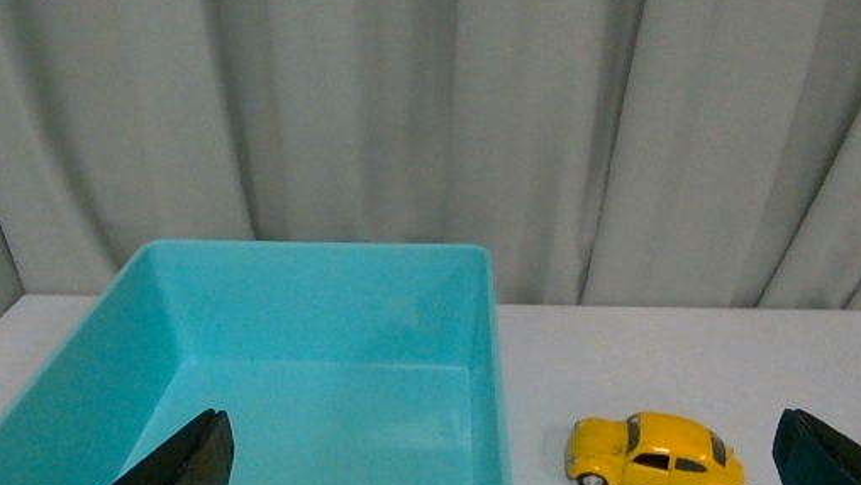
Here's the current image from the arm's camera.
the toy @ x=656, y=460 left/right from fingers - 123 mm right
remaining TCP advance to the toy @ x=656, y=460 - 210 mm
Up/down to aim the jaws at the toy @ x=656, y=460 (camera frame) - down
